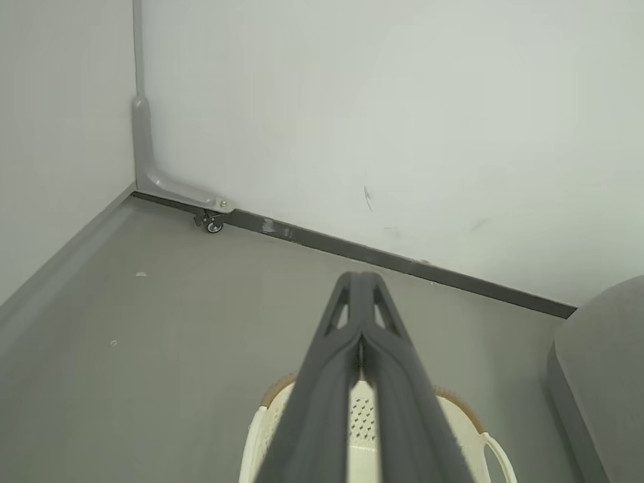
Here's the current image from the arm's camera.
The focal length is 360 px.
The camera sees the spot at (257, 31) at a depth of 27 in.
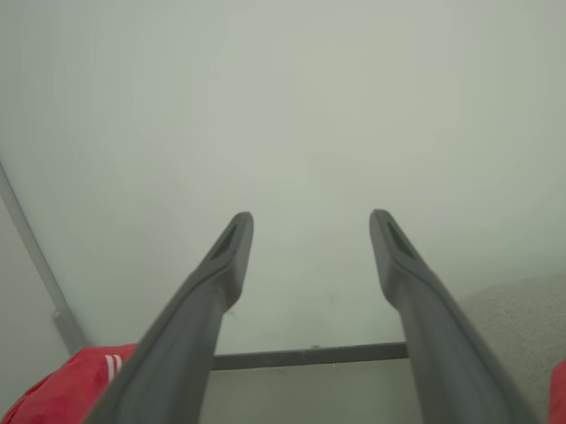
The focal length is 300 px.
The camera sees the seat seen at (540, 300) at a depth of 13 in.
